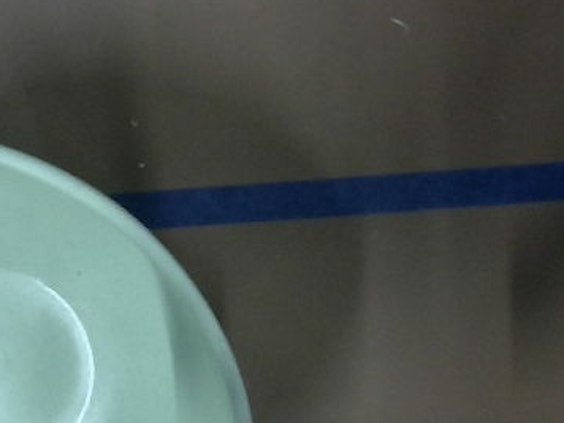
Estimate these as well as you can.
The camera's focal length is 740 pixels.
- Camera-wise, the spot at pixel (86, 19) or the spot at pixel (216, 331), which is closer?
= spot at pixel (216, 331)
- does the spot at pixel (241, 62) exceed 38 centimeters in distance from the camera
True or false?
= False
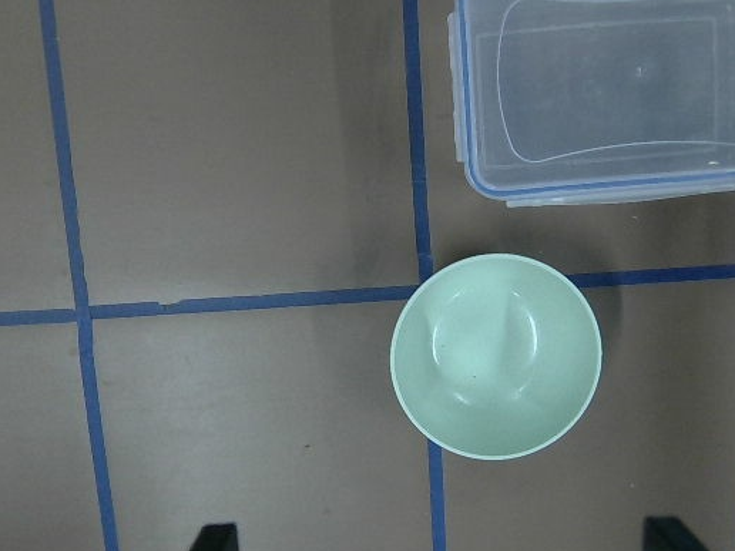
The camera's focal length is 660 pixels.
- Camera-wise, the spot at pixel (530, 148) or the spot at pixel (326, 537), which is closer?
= spot at pixel (530, 148)
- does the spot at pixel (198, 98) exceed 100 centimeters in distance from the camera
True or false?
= False
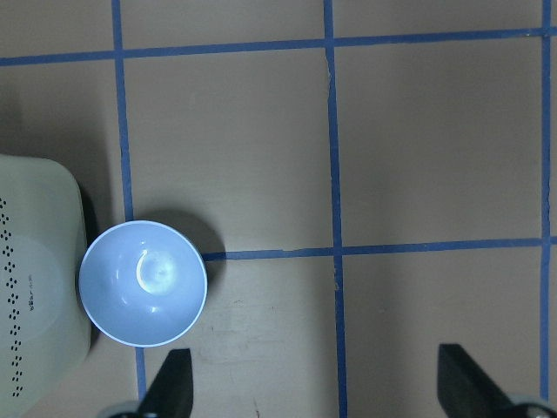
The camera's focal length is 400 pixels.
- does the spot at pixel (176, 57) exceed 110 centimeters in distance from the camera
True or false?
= False
